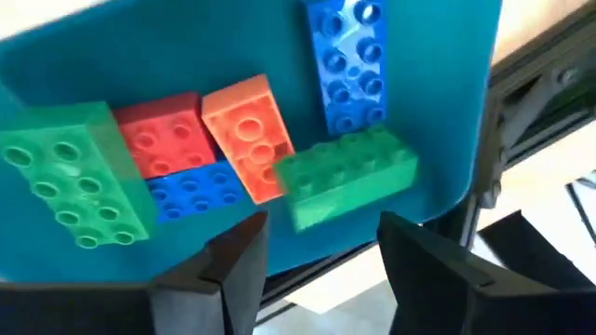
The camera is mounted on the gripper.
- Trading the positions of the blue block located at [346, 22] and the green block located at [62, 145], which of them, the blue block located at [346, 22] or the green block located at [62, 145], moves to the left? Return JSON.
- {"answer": "the blue block"}
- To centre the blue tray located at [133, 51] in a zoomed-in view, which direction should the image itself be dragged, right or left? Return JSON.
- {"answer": "right"}
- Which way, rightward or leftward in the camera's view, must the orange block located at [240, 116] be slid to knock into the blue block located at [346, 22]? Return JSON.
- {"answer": "rightward"}
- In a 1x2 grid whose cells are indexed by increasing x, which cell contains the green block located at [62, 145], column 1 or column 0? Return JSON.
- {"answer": "column 0"}
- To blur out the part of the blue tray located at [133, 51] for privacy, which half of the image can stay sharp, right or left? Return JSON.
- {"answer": "right"}
